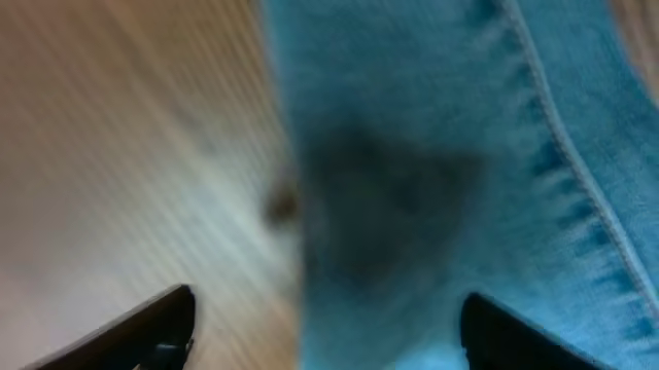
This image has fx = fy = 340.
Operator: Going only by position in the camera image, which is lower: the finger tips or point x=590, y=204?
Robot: The finger tips
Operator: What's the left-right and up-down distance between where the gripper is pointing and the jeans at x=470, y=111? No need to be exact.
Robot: Right by 0.04 m / up by 0.05 m
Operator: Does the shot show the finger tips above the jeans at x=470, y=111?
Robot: No
